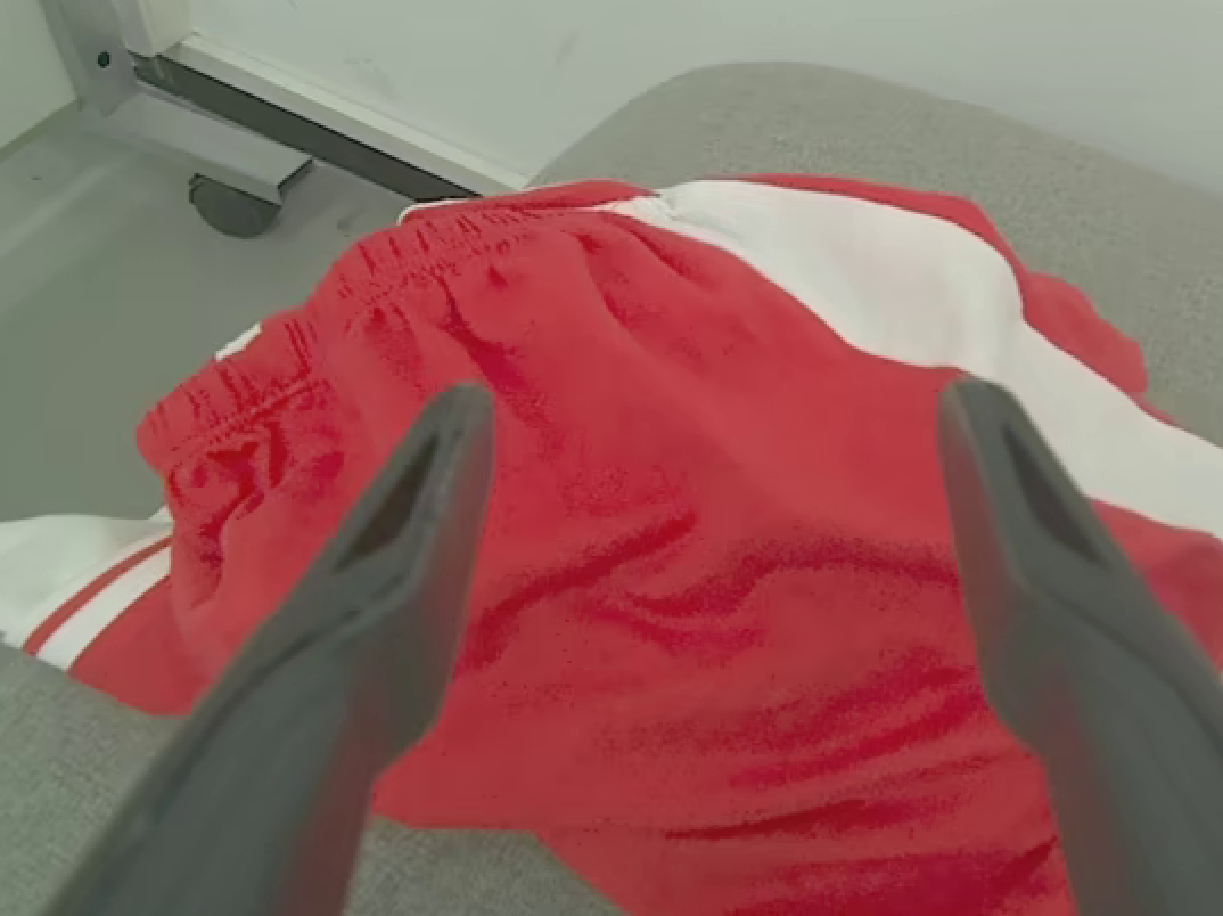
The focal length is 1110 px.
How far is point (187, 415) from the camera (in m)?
0.232
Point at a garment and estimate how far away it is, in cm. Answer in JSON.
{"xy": [716, 721], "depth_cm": 20.5}
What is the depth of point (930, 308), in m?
0.238
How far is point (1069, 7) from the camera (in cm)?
53.9
